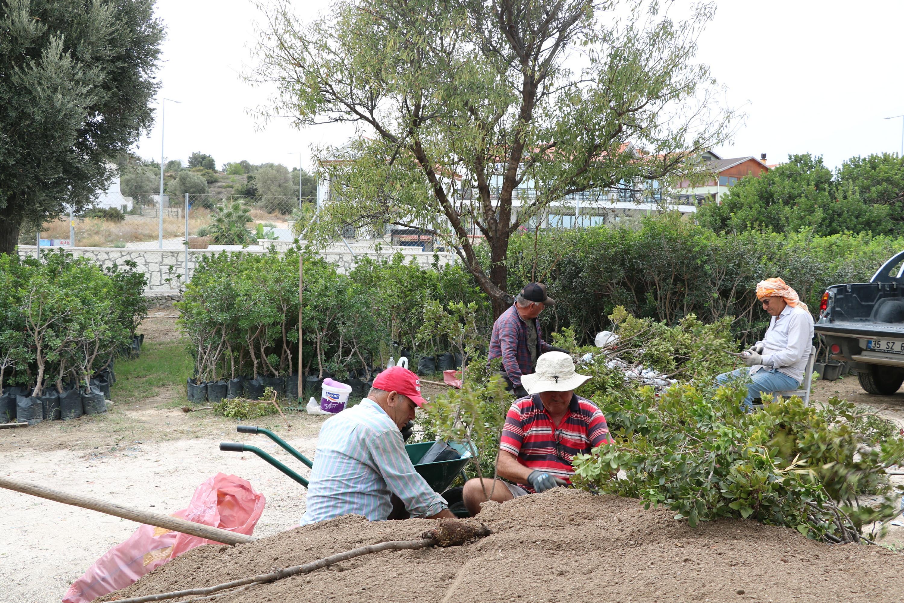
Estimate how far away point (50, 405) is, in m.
7.148
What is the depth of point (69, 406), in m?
7.242
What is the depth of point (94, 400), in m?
7.434
